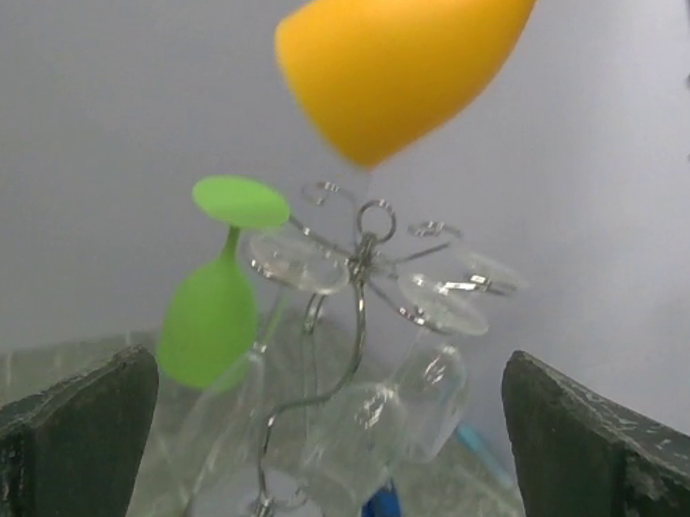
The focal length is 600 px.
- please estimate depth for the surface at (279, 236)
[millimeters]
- Approximately 420 mm.
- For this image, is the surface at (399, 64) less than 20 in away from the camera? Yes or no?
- Yes
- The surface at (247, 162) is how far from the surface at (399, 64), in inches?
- The distance is about 23.6 in.
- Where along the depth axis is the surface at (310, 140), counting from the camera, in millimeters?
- The camera is 884 mm from the surface at (310, 140).
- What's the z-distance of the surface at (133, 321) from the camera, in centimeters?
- Approximately 82.7 cm.
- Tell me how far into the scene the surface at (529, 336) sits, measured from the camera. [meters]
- Maybe 0.831 m.
